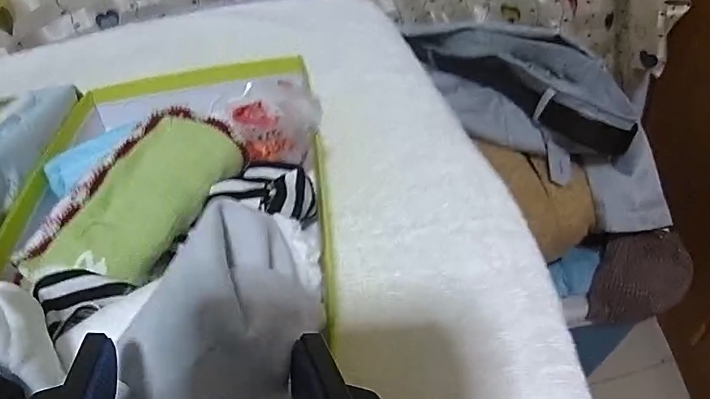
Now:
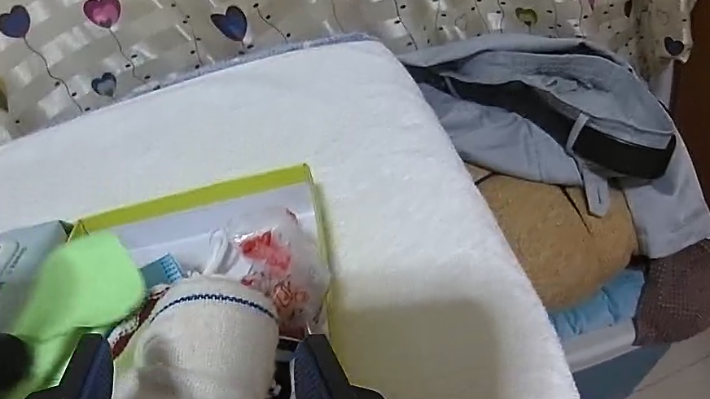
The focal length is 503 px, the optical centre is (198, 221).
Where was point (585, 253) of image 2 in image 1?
[543, 216]
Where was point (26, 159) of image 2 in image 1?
[28, 67]
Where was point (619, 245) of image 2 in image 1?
[576, 214]
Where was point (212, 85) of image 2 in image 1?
[215, 17]
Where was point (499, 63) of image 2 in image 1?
[478, 42]
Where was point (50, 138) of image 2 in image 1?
[52, 52]
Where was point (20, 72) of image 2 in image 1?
out of view
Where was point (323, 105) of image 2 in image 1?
[314, 36]
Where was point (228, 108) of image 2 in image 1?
[227, 33]
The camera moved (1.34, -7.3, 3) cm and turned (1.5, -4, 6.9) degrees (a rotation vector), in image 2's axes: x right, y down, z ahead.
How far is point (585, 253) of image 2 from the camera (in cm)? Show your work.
Match in image 1: (543, 216)
Lens distortion: too large to triangulate
Depth by eye: about 39.8 cm
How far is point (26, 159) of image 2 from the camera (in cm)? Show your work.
Match in image 1: (28, 67)
Lens distortion: too large to triangulate
Depth by eye: about 51.6 cm
